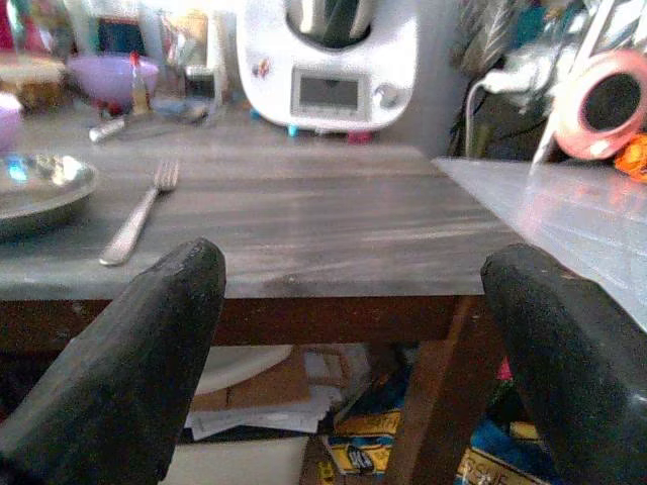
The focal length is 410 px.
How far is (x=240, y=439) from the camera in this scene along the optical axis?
71.8cm

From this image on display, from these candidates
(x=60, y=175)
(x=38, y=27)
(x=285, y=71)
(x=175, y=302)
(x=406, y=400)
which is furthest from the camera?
(x=38, y=27)

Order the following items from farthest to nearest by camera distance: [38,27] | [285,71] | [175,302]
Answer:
1. [38,27]
2. [285,71]
3. [175,302]

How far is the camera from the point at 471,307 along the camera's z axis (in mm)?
342

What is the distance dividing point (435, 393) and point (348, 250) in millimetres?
186

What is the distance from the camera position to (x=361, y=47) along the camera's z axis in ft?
2.185

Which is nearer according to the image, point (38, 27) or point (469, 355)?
point (469, 355)

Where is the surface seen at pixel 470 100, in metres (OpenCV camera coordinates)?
(0.275, -0.252, 0.754)

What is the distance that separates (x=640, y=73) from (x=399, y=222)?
455mm

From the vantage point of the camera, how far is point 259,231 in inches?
13.65

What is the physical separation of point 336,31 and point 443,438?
23.24 inches

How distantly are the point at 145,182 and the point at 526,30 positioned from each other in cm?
72.0

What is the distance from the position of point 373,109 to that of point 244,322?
452mm

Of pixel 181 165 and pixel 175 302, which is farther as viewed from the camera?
pixel 181 165

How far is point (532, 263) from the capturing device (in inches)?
3.44

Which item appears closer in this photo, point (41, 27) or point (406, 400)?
point (406, 400)

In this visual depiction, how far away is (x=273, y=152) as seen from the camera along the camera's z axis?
1.828ft

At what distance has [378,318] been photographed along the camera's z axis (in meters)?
0.325

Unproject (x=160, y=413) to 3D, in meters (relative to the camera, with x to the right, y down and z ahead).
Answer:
(-0.027, 0.030, 0.068)

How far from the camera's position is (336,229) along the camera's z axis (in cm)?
36.3

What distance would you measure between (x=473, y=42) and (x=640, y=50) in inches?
11.48

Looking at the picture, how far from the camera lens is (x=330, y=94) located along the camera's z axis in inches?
25.17

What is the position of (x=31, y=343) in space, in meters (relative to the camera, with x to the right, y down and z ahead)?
(-0.209, 0.077, 0.293)
